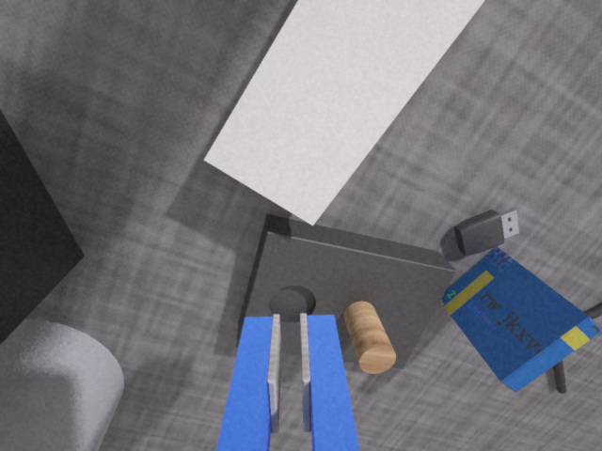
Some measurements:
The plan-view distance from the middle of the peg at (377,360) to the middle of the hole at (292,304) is 3.4 cm.
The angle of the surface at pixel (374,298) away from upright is 89°.
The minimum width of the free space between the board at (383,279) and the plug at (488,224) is 1.0 cm.
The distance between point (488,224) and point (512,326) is 4.8 cm.
